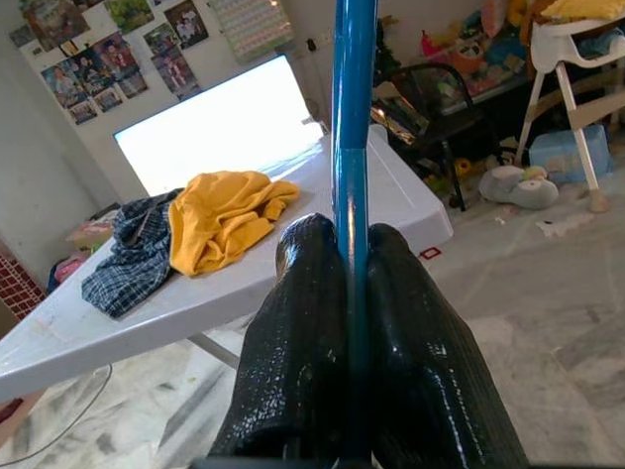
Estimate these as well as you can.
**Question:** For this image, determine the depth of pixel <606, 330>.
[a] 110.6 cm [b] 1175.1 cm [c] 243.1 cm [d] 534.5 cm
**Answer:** [a]

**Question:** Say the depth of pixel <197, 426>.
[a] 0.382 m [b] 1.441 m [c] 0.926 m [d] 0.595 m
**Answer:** [b]

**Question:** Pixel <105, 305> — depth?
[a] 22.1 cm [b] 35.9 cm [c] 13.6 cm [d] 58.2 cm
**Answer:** [d]

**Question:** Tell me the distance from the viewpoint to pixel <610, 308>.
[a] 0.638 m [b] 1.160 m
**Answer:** [b]

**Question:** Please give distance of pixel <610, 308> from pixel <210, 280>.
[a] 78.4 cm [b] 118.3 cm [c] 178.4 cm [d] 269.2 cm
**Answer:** [b]

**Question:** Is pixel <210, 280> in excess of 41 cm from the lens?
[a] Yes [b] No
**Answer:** [a]

